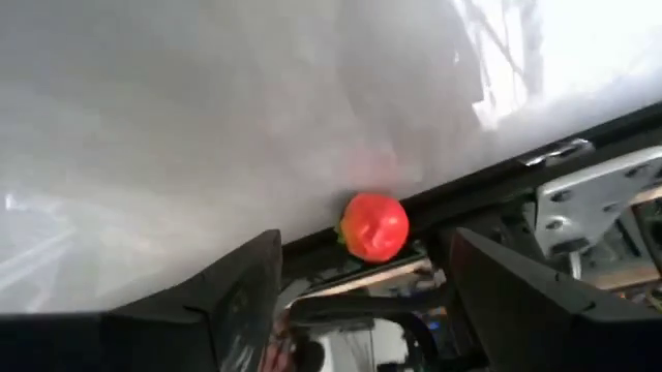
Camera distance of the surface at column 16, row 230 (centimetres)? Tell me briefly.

Estimated at 14 cm.

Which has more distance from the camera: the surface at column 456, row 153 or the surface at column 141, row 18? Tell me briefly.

Farther: the surface at column 456, row 153

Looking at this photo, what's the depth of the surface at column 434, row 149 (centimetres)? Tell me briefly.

14 cm, roughly.

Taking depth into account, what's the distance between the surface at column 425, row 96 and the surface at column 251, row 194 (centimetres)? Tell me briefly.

8 cm or so.

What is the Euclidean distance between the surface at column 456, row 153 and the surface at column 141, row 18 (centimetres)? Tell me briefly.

It comes to 12 cm.

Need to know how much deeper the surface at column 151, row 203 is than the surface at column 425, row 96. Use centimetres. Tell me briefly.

The surface at column 151, row 203 is farther by 3 cm.

